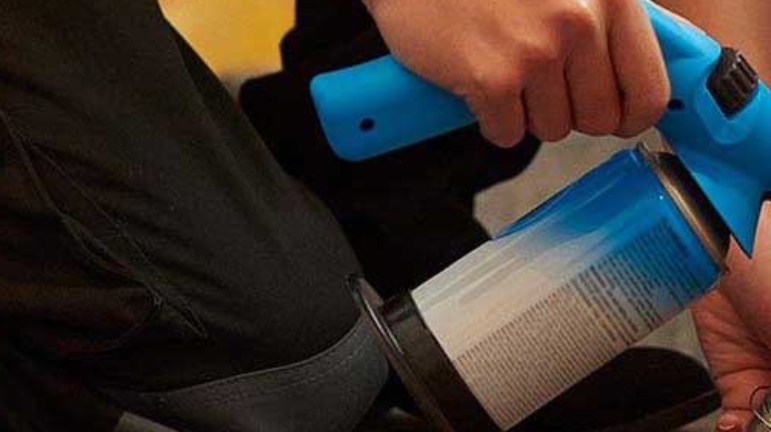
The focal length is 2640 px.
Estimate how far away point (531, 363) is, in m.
1.059
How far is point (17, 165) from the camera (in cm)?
113.9
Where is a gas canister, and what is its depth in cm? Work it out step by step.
Location: (550, 299)
Edge pixels: (413, 394), (699, 192)
Size in the image = √((699 − 413)² + (394 − 192)²) = 350 px
Real size ≈ 14.0 cm
Depth = focal length × real size / size in the image = 2640 × 14.0 / 350 = 105.6 cm
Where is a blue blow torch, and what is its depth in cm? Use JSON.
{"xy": [590, 235], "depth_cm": 105.7}
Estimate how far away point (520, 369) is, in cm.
105.8
